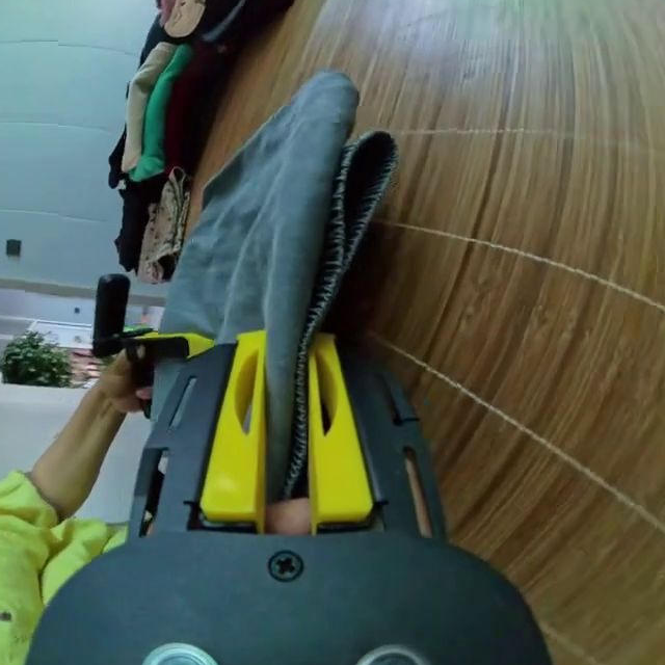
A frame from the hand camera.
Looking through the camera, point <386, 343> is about 15.7 centimetres away.
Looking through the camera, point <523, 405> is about 10.4 centimetres away.
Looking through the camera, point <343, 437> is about 7.5 centimetres away.
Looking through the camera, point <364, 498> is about 6.2 centimetres away.
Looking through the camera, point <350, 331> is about 17.6 centimetres away.
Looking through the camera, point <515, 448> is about 10.4 centimetres away.
